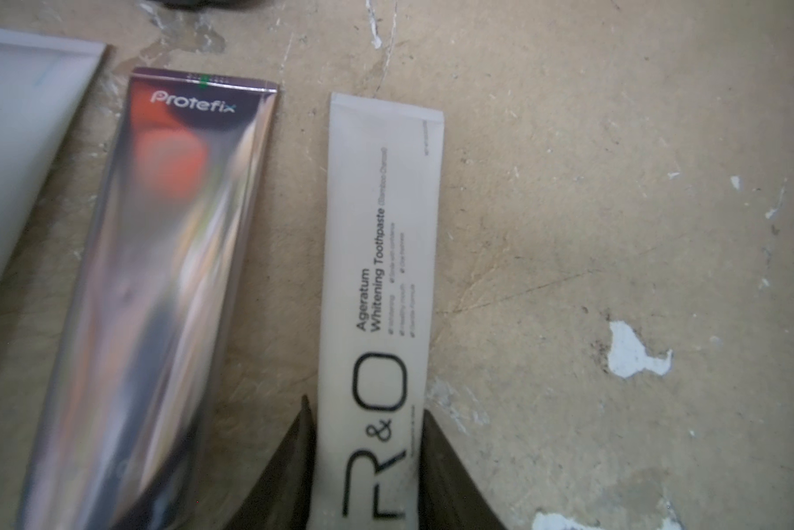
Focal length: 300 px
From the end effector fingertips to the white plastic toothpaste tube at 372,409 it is 1.0 inches.
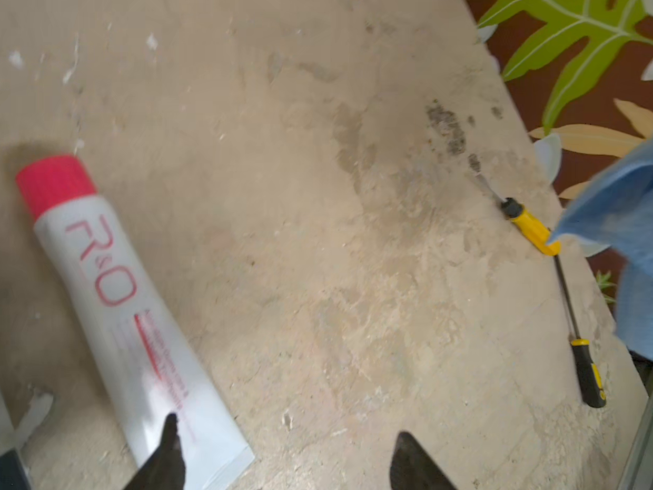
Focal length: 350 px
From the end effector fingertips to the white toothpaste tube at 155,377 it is 3.5 inches.
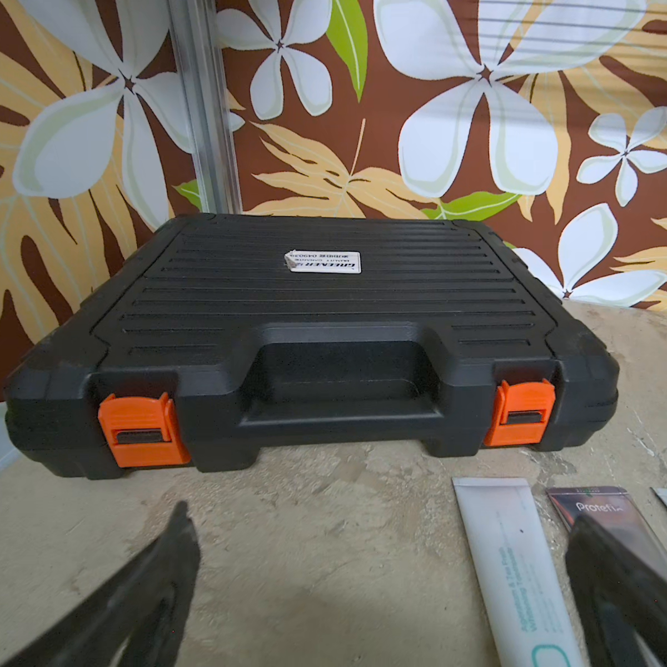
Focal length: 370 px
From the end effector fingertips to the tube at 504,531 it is 5.7 inches.
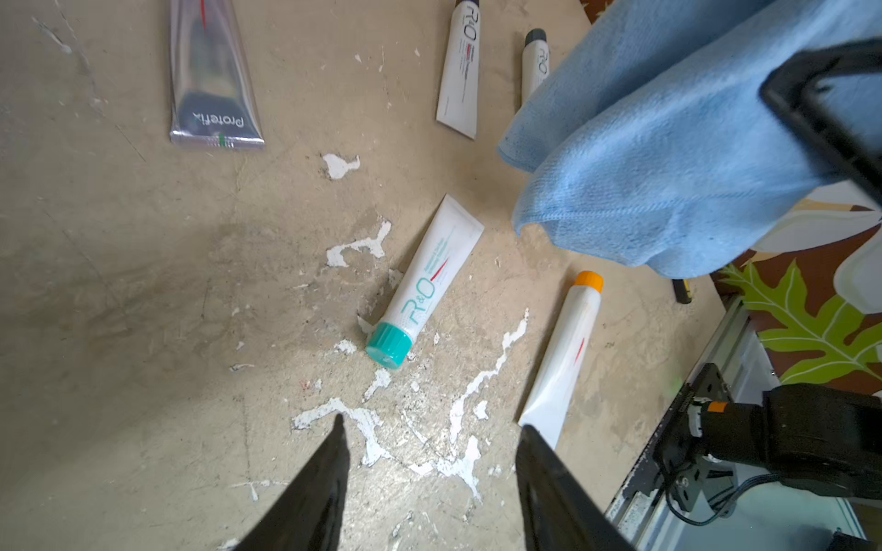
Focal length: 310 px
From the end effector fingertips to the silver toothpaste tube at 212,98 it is 9.9 inches.
